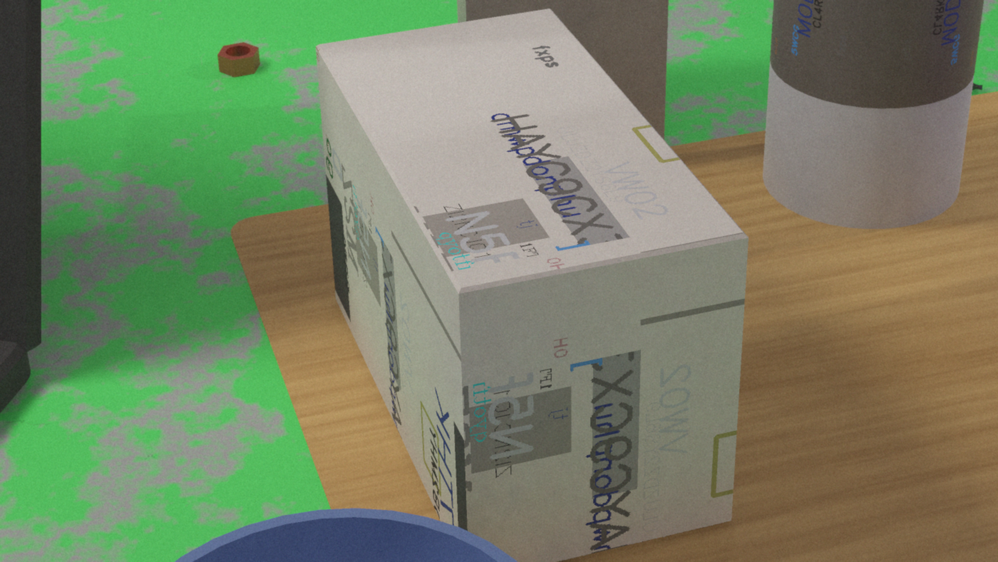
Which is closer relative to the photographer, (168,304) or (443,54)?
(443,54)

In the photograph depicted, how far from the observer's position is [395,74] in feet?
1.529

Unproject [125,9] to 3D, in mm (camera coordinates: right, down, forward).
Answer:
(-140, -102, 699)

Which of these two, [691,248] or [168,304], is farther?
[168,304]

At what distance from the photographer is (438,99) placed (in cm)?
45.4

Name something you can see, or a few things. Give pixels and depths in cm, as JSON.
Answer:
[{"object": "box", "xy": [533, 286], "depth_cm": 38.6}]

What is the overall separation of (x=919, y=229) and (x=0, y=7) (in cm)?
26.9

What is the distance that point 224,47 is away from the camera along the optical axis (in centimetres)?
65.3

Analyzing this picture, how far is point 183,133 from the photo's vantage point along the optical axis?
0.613 m

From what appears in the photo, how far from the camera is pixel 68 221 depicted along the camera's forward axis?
566 mm

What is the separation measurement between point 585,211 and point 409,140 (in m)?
0.052

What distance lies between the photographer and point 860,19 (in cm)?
51.8

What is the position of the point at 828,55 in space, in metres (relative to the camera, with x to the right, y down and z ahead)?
(0.093, -0.064, 0.528)

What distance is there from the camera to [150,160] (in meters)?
0.598

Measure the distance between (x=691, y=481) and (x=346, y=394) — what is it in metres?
0.104

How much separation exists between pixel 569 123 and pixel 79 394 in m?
0.152

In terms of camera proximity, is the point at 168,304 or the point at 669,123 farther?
the point at 669,123

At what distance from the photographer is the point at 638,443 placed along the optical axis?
418mm
